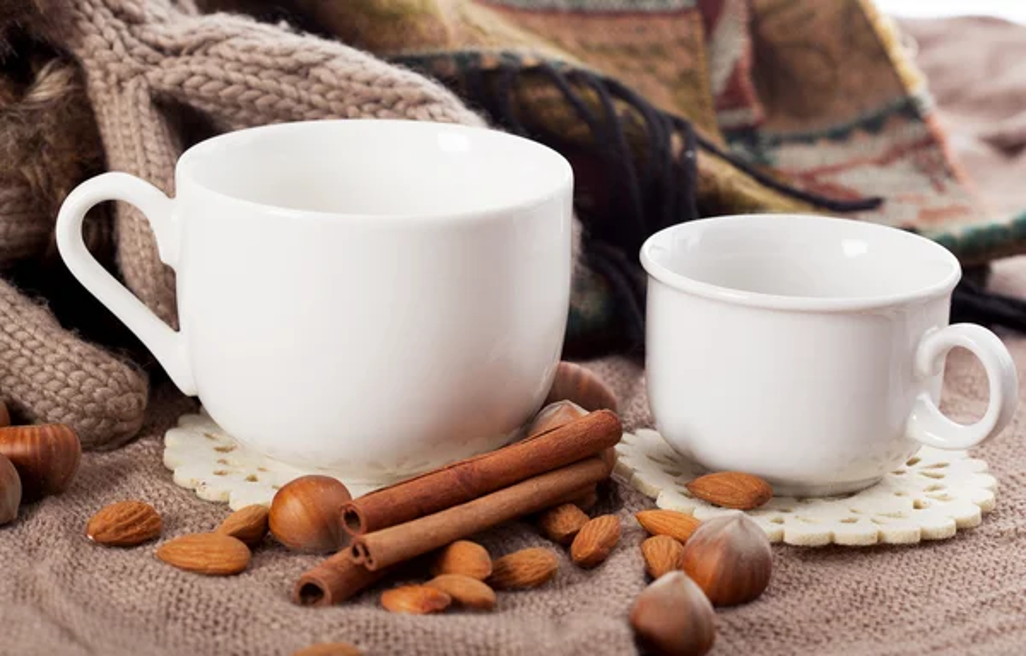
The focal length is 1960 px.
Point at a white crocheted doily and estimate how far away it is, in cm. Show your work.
Position in the image: (831, 520)
Opposite edges: (616, 472), (992, 506)
Size in pixels = sqrt((992 - 616)^2 + (506 - 472)^2) = 378 px
Physical size ≈ 9.9 cm
Depth = focal length * physical size / size in pixels = 1960 * 9.9 / 378 = 51.3 cm
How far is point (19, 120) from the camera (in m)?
0.554
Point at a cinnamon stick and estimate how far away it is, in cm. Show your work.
Position in the image: (483, 475)
Opposite edges: (342, 523), (619, 424)
Size in pixels = sqrt((619 - 342)^2 + (523 - 424)^2) = 294 px
Physical size ≈ 7.5 cm
Depth = focal length * physical size / size in pixels = 1960 * 7.5 / 294 = 50.0 cm
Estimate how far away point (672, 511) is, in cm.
50.0
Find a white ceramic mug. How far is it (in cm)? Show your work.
Position in the image: (354, 289)
Opposite edges: (67, 263), (565, 304)
Size in pixels = sqrt((565 - 67)^2 + (304 - 263)^2) = 500 px
Physical size ≈ 12.7 cm
Depth = focal length * physical size / size in pixels = 1960 * 12.7 / 500 = 49.8 cm
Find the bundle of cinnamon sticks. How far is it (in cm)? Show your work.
Position in the image: (464, 503)
Opposite edges: (296, 585), (621, 427)
Size in pixels = sqrt((621 - 296)^2 + (585 - 427)^2) = 361 px
Physical size ≈ 9.0 cm
Depth = focal length * physical size / size in pixels = 1960 * 9.0 / 361 = 48.9 cm
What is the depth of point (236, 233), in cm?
48.5
